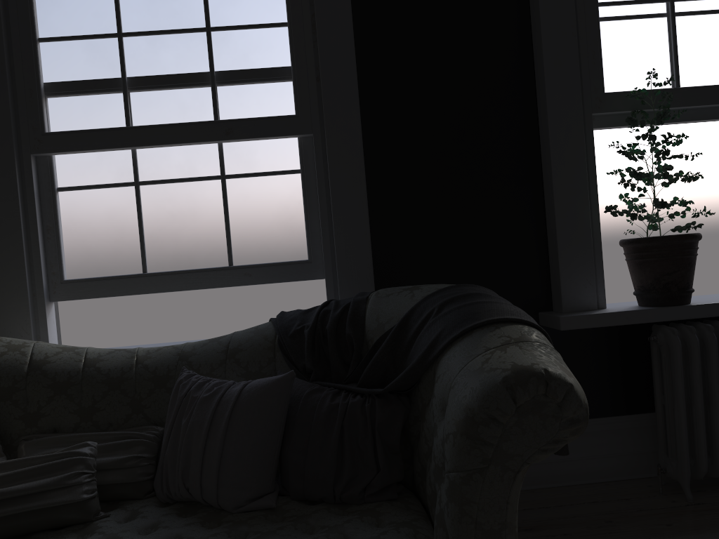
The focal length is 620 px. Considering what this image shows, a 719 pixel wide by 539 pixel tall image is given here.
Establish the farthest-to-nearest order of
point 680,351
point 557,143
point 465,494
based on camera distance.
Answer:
point 557,143 → point 680,351 → point 465,494

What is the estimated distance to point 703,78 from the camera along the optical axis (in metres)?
3.19

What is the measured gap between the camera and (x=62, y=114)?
3031 mm

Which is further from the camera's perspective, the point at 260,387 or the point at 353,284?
the point at 353,284

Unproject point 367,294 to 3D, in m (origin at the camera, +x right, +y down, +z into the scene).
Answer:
(0.03, 0.05, 2.55)

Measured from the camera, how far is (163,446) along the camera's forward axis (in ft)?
7.37

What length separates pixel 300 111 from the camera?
3.06 m

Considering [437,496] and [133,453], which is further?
[133,453]

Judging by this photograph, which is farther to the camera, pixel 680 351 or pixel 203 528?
pixel 680 351

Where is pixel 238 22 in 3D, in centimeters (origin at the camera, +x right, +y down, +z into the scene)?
(-60, -128, 307)

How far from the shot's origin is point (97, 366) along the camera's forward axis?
254 cm

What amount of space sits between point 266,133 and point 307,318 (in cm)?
104

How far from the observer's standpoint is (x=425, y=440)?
1.99 meters

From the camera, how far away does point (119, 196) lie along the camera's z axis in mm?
3107

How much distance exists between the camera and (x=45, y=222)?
3.06 meters

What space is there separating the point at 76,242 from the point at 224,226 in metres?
0.73

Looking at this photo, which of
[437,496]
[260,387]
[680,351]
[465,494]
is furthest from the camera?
[680,351]

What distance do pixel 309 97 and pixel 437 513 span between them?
2.10 m

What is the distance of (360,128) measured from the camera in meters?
3.05

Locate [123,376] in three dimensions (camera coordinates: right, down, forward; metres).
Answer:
(-0.95, 0.38, 2.52)

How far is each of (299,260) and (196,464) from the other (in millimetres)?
1302

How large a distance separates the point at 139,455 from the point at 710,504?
8.30ft

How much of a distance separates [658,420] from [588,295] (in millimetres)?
708
